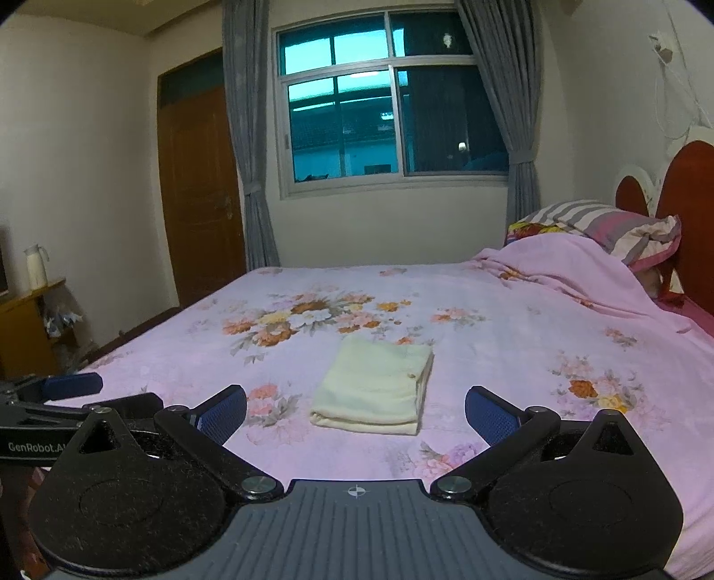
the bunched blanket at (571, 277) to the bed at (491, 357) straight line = 47.4 cm
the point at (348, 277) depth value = 139.2 cm
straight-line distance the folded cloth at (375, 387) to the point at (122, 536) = 55.6 cm
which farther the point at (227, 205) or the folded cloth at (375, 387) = The point at (227, 205)
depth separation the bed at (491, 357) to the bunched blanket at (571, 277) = 21.4 cm
